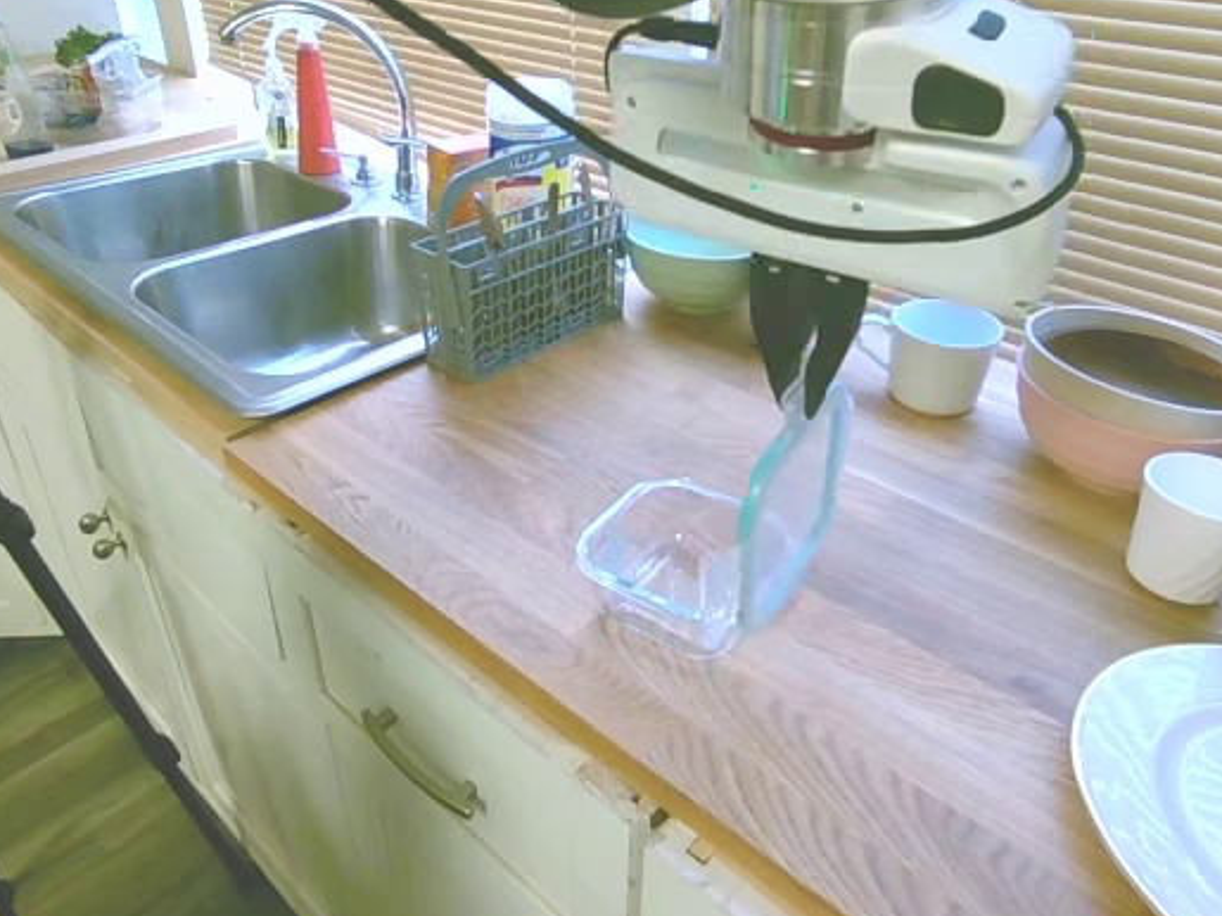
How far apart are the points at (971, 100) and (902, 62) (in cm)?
2.7
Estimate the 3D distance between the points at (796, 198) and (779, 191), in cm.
0.8
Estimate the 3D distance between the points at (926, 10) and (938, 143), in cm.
4.6
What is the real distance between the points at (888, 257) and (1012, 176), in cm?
6.4
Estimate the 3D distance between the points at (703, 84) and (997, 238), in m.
0.133
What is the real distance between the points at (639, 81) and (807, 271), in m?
0.113
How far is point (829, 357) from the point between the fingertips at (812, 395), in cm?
4.1
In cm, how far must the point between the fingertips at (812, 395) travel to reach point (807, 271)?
8.4
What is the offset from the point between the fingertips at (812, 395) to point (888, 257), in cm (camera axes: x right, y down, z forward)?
1.0, -5.9, -9.5
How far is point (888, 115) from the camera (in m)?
0.336
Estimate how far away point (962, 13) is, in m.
0.332
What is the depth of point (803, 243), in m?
0.410
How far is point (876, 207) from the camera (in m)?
0.381
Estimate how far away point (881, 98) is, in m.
0.332
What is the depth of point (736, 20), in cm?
34.5
